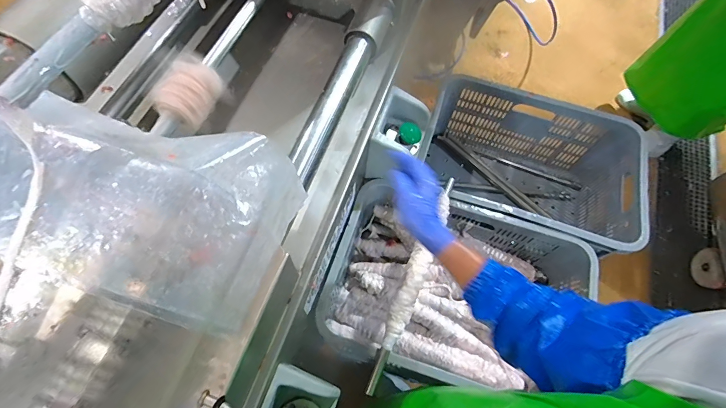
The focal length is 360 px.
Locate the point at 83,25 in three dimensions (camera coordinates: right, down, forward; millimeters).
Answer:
(-240, -153, 311)

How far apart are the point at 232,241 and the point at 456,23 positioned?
1.679 metres

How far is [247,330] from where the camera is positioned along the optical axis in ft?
1.396

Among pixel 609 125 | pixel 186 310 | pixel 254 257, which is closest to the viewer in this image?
pixel 186 310

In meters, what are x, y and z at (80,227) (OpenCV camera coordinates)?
(-0.220, 0.018, 0.282)

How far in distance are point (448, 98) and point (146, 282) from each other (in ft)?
3.106

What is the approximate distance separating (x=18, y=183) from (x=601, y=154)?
1217 mm

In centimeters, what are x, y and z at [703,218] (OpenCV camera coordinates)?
(169.6, 7.4, 181.1)

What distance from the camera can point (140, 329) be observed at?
280 mm

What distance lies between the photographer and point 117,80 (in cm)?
72.9

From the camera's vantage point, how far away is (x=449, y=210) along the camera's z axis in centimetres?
80.8

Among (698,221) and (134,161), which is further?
(698,221)

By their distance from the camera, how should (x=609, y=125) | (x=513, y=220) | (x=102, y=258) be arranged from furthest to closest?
(x=609, y=125) > (x=513, y=220) > (x=102, y=258)

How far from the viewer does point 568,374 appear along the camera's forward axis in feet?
1.124

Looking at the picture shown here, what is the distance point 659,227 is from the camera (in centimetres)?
179.0

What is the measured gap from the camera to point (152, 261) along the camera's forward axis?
11.34 inches

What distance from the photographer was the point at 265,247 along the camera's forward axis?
39.2 centimetres

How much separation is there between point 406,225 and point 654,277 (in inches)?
66.56

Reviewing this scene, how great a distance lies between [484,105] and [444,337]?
0.628 m

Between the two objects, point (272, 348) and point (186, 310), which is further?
point (272, 348)

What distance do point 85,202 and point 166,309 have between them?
10.8 cm

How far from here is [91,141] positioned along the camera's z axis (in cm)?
33.0

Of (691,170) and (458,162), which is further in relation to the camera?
(691,170)
